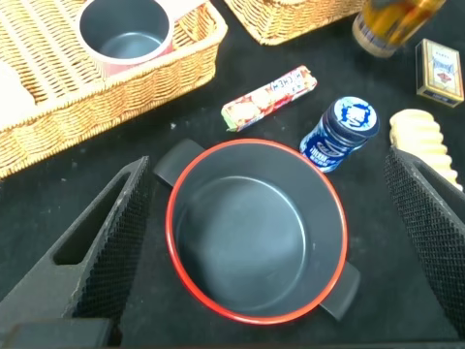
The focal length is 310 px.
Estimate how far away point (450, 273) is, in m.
0.090
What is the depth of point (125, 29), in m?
0.334
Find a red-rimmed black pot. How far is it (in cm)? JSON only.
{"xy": [257, 223], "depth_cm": 31.0}
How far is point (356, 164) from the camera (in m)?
0.370
